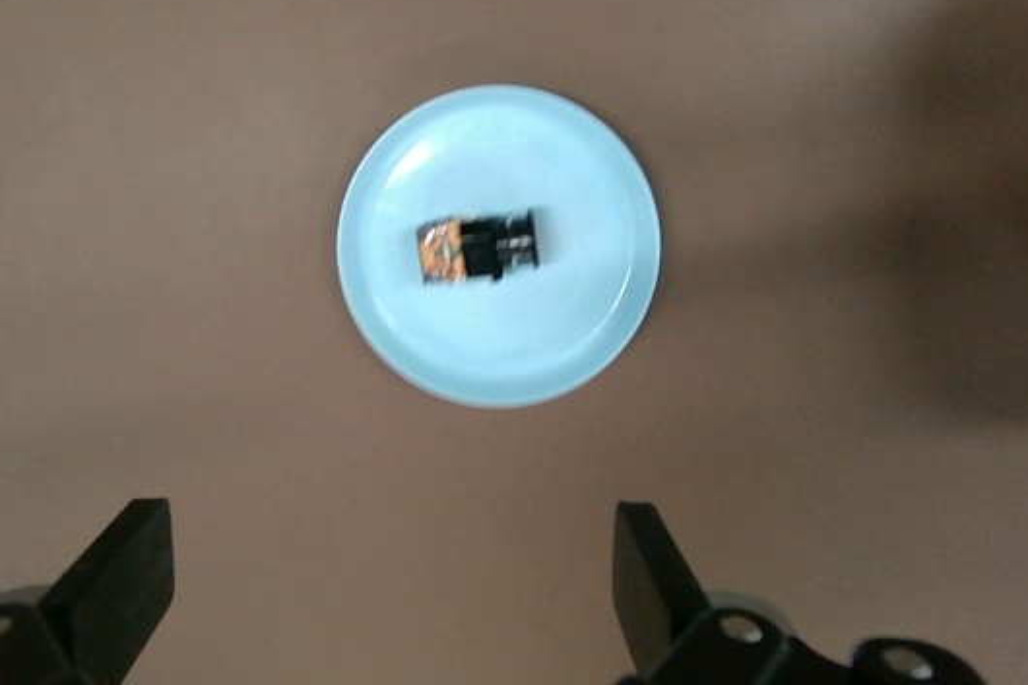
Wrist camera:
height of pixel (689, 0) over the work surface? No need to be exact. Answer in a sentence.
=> Measured up from the work surface, pixel (689, 0) is at 0 centimeters.
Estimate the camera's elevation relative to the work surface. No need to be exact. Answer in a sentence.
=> The camera is 45 centimeters above the work surface.
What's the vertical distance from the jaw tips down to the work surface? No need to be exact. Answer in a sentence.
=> To bring its tips level with the work surface, the hand must descend 30 centimeters.
